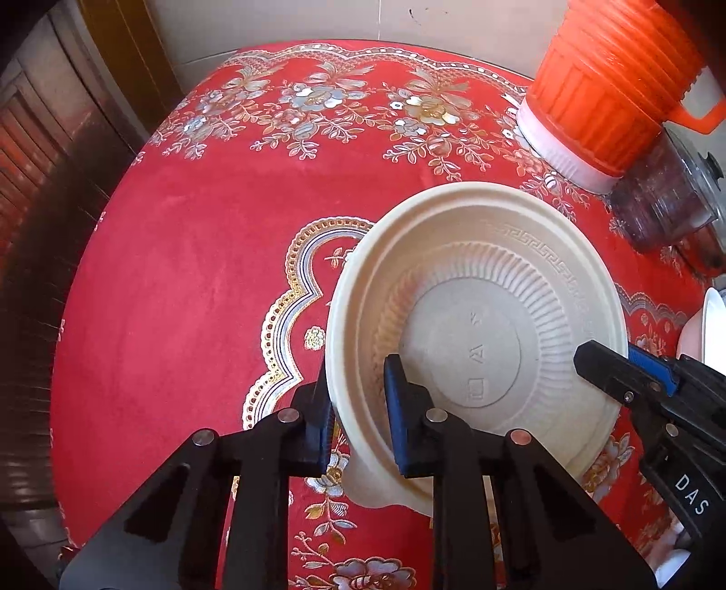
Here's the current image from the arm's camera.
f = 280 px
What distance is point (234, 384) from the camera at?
About 0.132 metres.
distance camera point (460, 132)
0.188 metres.
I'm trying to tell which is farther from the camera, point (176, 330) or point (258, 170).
My answer is point (258, 170).
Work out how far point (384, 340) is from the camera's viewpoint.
I'd estimate 0.127 metres.
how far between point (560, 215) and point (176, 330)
I'd say 0.219 metres.
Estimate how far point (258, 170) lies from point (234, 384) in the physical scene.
Just about 0.142 metres.
